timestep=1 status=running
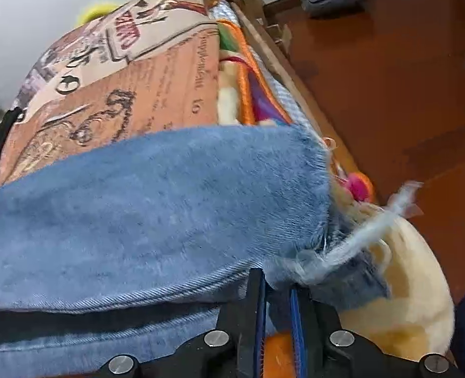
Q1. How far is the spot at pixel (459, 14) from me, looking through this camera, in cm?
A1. 98.6

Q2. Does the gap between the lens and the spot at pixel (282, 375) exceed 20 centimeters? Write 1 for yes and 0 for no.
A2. 0

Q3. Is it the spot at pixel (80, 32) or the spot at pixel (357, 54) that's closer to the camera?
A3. spot at pixel (80, 32)

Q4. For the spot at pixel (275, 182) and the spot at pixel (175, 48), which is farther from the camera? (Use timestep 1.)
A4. spot at pixel (175, 48)

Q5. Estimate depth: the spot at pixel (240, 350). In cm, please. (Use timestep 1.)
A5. 7.0

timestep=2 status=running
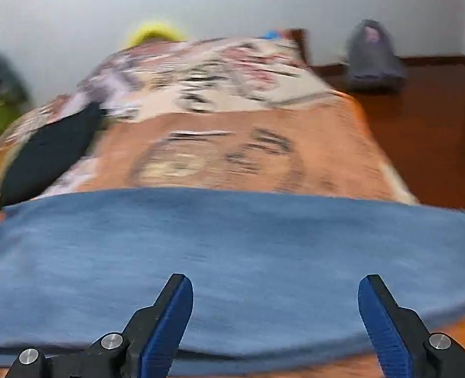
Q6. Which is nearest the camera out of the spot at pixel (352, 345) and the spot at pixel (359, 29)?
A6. spot at pixel (352, 345)

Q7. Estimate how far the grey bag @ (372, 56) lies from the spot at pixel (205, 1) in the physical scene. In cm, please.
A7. 93.7

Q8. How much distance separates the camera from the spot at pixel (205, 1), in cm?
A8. 141.9

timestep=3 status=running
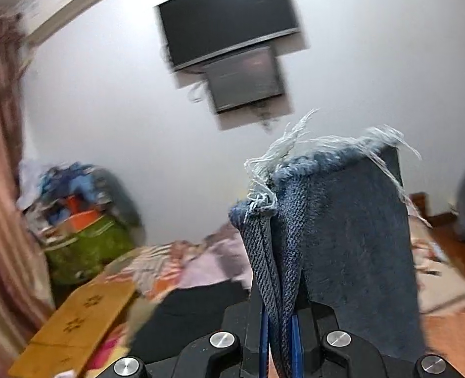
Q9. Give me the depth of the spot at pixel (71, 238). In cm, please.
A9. 161.9

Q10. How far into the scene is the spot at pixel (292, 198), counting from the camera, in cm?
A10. 10.0

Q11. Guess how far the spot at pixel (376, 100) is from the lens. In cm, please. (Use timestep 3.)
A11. 147.2

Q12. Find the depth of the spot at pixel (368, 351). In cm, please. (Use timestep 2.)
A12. 17.6

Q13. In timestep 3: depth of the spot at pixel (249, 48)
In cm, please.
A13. 150.2

